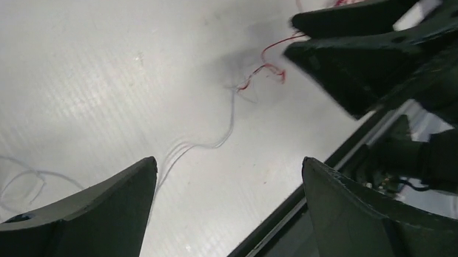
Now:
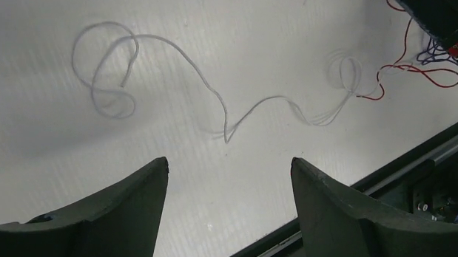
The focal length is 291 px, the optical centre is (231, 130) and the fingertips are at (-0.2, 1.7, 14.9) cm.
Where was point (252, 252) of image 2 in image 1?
out of view
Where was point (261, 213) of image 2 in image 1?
[231, 225]
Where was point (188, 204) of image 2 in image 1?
[165, 233]
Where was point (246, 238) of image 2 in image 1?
[222, 250]
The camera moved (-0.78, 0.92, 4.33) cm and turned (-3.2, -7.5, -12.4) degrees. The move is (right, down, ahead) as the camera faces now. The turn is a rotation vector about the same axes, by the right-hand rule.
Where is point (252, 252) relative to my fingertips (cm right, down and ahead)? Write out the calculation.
Same point in image 1: out of view, so can't triangulate
Estimated depth ≈ 28.9 cm
Right of the camera ≈ 2.1 cm
Down from the camera ≈ 12.3 cm
From the fingertips = (right, down, depth) − fingertips = (2.1, 12.3, 28.9) − (-0.2, 1.7, 14.9) = (2.3, 10.6, 14.0) cm
If I closed now, would that point be between the fingertips? no
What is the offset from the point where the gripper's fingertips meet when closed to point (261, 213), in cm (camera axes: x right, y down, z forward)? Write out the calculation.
Same point in image 1: (231, 225)
Lens distortion: small
With the camera's turn undone = (231, 225) rotated by (3.2, 7.5, 12.4) degrees = (250, 210)
Parallax in x = 250 − 261 = -11 px
Pixels from centre = 250 − 231 = 19 px
Depth = (focal length × move right − pixels from centre × move ahead) ÷ parallax = (291 × (-0.78) − 19 × 4.33) ÷ (-11) = (-226.98 − 82.27) ÷ (-11) = -309.25 ÷ (-11) = 28.1 cm
Right of the camera = (x − centre x) × depth ÷ focal length = (261 − 231) × 28.1 ÷ 291 = 2.9 cm
Down from the camera = (y − centre y) × depth ÷ focal length = (213 − 130) × 28.1 ÷ 291 = 8.0 cm
From the fingertips = (right, down, depth) − fingertips = (2.9, 8.0, 28.1) − (-0.2, 1.7, 14.9) = (3.1, 6.3, 13.2) cm
If I closed now, would that point be between the fingertips? no
